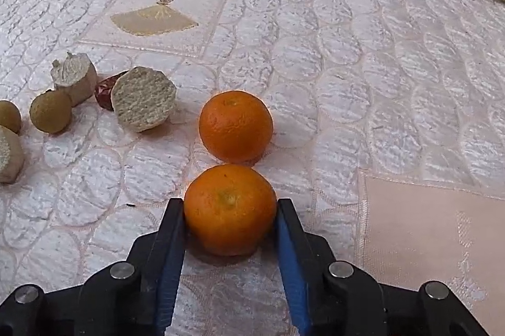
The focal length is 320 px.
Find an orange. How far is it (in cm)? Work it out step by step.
Position in the image: (231, 203)
Endpoints: (202, 246), (254, 170)
Size in the image = √((254 - 202)² + (246 - 170)²) = 92 px
Physical size ≈ 3.3 cm
Distance from the camera = focal length × physical size / size in the image = 320 × 3.3 / 92 = 11.5 cm
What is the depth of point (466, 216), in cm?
11.3
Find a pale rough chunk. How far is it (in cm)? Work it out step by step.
Position in the image: (144, 92)
Endpoints: (113, 110), (174, 85)
Size in the image = √((174 - 113)² + (110 - 85)²) = 66 px
Physical size ≈ 3.1 cm
Distance from the camera = focal length × physical size / size in the image = 320 × 3.1 / 66 = 15.0 cm
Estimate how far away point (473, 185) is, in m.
0.122
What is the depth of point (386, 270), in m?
0.105
